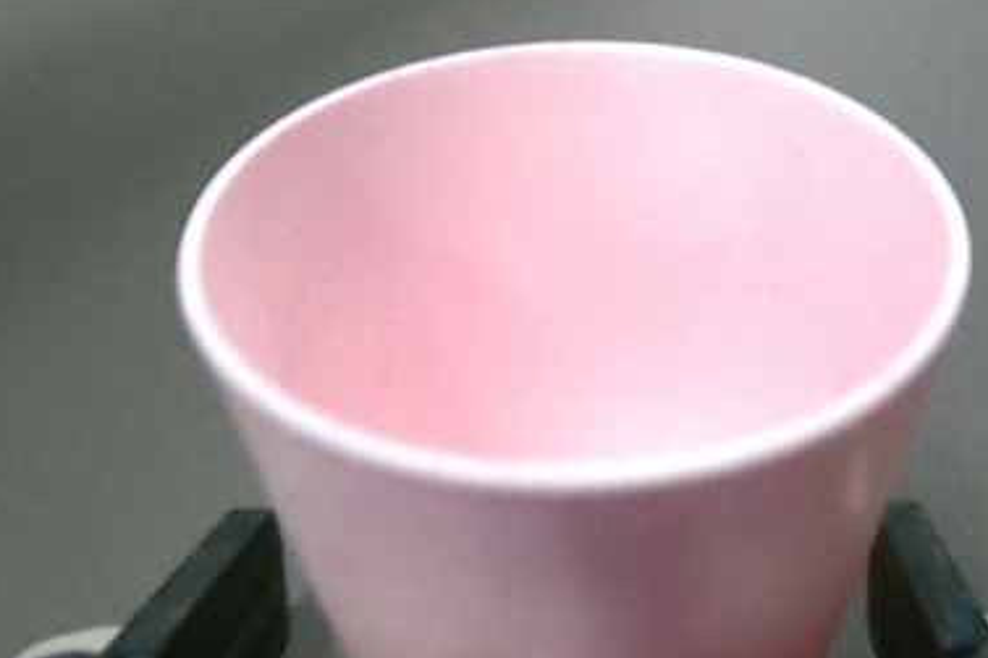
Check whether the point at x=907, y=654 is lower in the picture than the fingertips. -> Yes.
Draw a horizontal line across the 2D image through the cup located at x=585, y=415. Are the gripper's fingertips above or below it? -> In the 2D image, the gripper's fingertips are below the cup located at x=585, y=415.
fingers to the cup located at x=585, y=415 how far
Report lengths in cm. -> The gap is 2.7 centimeters.
